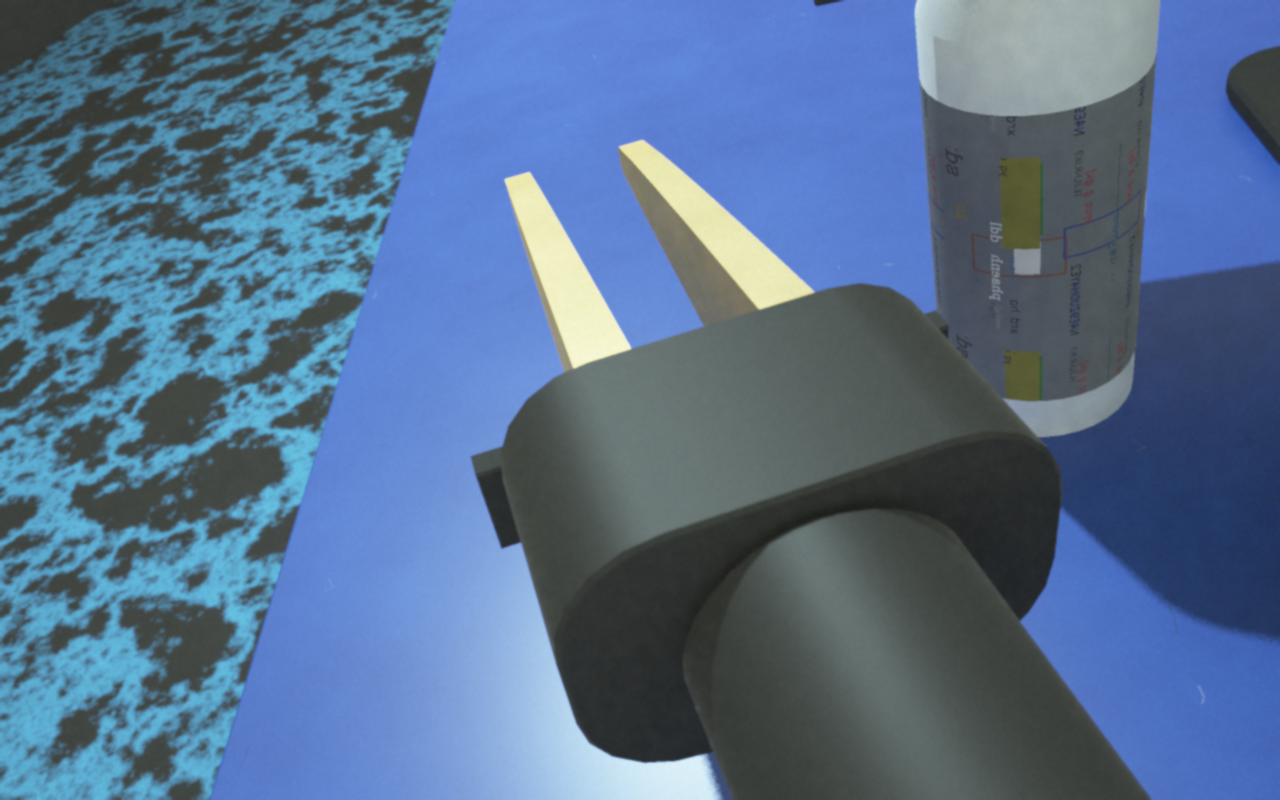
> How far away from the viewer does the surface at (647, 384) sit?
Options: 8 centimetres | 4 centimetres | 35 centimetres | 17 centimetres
17 centimetres
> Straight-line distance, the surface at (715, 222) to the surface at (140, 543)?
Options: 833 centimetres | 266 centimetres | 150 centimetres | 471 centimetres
150 centimetres
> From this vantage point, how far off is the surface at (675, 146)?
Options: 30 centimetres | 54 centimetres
54 centimetres
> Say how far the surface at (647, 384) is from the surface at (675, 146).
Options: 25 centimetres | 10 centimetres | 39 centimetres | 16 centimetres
39 centimetres
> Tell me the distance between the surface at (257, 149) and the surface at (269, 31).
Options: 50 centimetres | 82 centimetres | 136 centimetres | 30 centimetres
82 centimetres
